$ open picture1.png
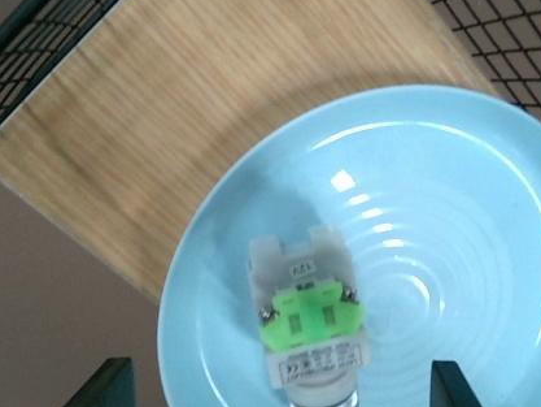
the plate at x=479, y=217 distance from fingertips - 10 cm
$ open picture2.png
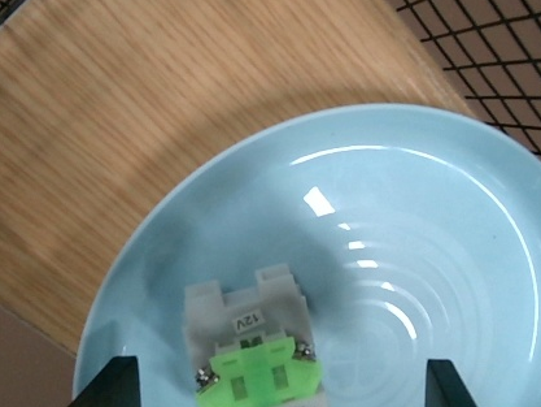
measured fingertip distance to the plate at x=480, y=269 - 8 cm
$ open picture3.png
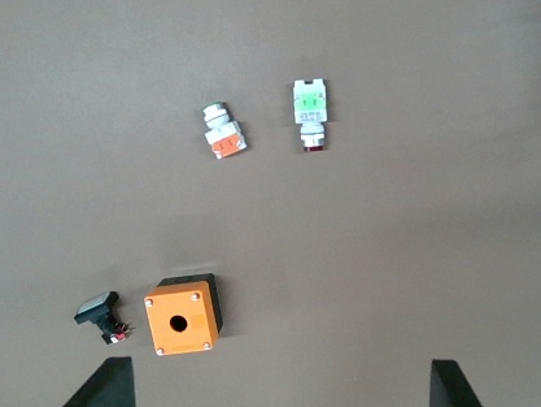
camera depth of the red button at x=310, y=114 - 58 cm
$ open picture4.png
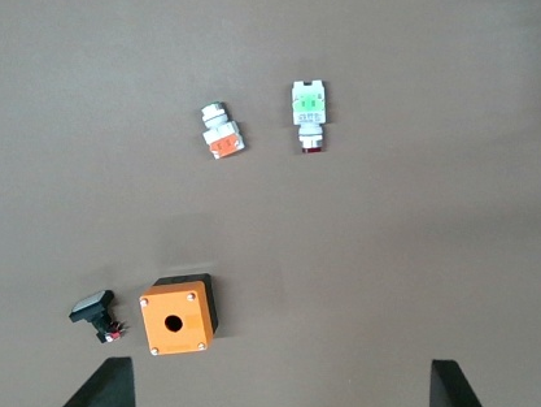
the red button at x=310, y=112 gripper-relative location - right by 1 cm, up by 12 cm, forward by 42 cm
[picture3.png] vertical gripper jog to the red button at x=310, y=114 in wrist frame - up by 12 cm
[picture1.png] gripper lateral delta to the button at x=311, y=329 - right by 1 cm
